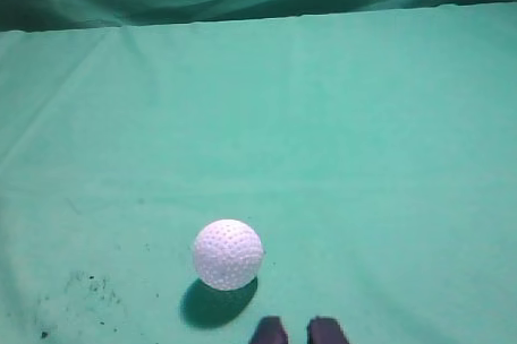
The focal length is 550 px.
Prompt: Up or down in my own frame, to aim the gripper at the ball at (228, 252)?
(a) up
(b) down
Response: (b)

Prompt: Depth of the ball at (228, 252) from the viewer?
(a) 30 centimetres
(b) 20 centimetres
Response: (a)

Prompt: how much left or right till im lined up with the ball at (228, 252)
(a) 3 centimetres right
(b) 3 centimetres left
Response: (b)

